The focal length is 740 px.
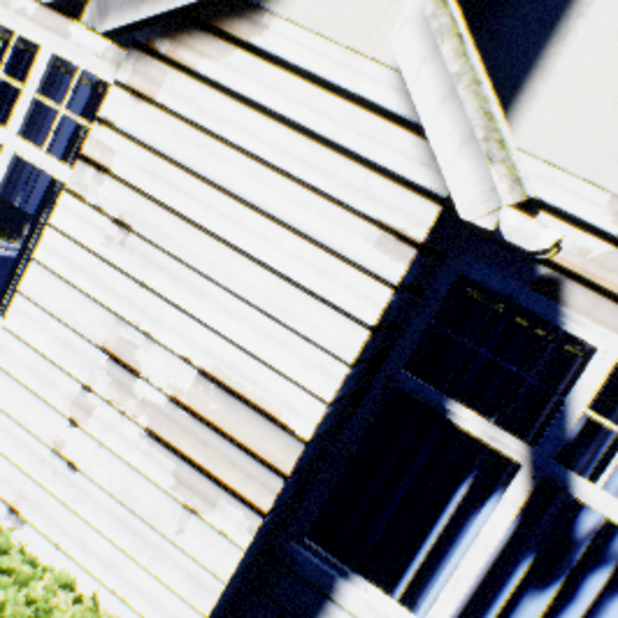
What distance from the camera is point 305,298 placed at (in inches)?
152

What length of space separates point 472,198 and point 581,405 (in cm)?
133

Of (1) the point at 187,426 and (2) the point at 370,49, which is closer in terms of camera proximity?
(2) the point at 370,49

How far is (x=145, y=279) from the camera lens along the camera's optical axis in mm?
4155

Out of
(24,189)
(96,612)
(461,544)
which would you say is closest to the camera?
(96,612)

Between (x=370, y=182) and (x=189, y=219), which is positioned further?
(x=189, y=219)

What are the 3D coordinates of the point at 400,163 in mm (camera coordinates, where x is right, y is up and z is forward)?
(443, 715, 3716)

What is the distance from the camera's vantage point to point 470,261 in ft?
13.7

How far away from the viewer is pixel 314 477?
14.7 ft

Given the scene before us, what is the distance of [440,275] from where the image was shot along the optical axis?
4.24 metres

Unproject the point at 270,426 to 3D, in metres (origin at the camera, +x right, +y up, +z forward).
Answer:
(-0.21, -0.62, 3.93)

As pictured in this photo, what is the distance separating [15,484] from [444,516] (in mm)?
2623

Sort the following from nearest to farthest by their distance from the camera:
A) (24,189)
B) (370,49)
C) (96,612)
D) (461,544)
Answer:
1. (370,49)
2. (96,612)
3. (461,544)
4. (24,189)

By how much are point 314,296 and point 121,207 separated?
4.14ft

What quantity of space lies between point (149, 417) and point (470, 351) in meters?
1.97

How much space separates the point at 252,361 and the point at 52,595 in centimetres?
174

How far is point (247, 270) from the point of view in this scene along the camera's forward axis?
13.0ft

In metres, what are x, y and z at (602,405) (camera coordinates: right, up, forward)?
(1.65, -0.55, 4.33)

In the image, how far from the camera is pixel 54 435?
14.3 feet

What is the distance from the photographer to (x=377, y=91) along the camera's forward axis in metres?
3.75

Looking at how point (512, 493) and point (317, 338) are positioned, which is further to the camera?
point (512, 493)

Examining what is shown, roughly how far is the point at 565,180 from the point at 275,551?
2734mm

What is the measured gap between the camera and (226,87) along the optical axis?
4.00 m
